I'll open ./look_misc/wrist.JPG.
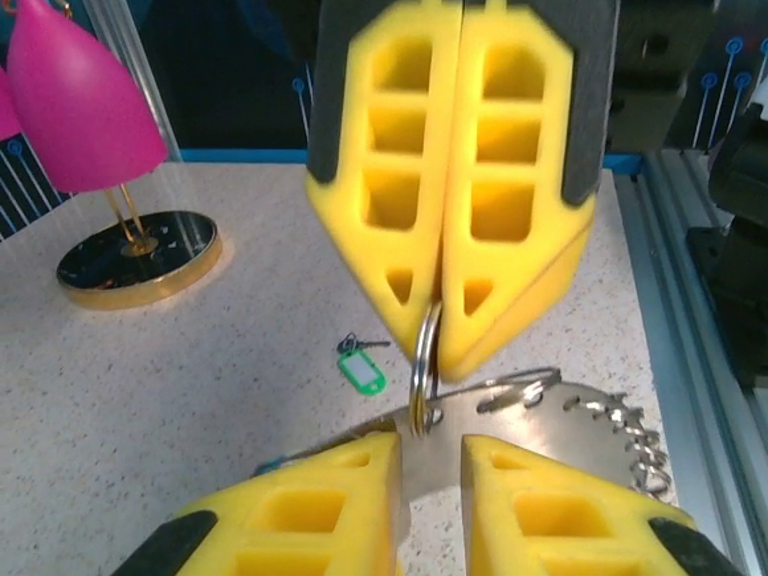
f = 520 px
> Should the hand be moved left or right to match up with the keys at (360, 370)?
Left
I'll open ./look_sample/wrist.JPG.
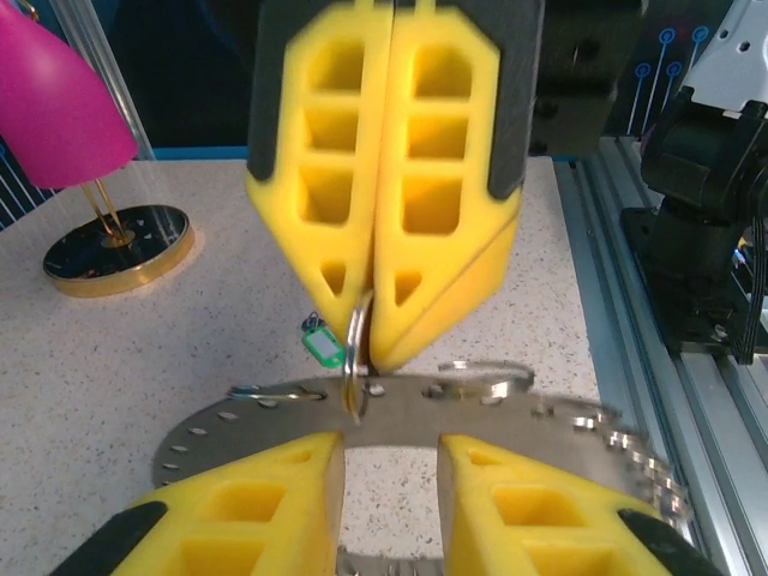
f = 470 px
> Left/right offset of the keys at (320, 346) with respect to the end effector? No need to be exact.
6 centimetres to the left
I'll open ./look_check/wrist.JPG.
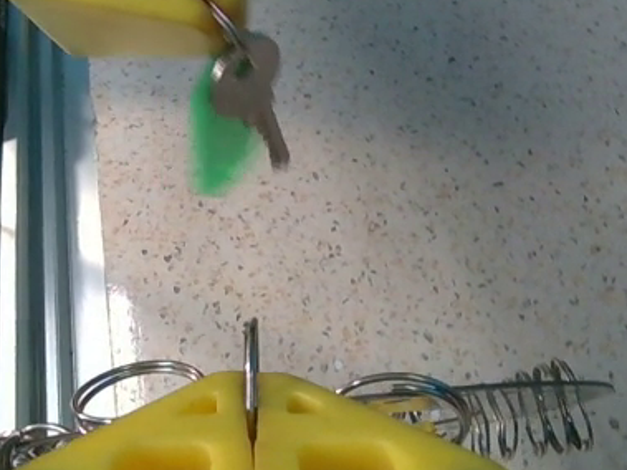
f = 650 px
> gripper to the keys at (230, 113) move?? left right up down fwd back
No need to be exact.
0 centimetres to the left, 2 centimetres up, 5 centimetres forward
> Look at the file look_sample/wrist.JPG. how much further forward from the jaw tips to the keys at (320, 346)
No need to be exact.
Roughly 26 centimetres
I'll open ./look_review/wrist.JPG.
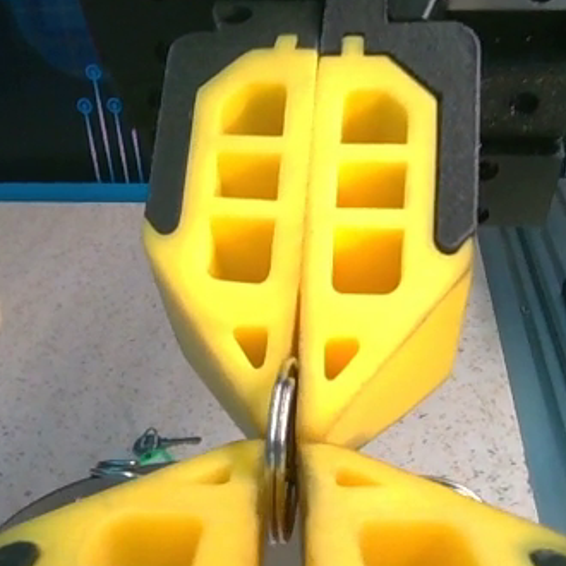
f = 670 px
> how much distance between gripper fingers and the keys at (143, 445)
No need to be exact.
Roughly 35 centimetres
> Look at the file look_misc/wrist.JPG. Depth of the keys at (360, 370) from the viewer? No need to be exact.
Roughly 39 centimetres
